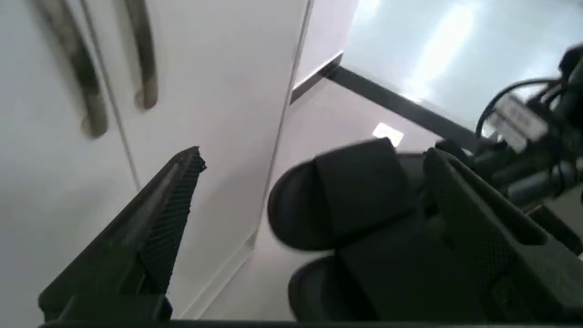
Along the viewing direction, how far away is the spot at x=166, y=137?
roughly 27.1 cm
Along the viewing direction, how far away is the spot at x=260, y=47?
roughly 31.2 cm
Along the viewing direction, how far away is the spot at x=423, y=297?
roughly 24.4 cm
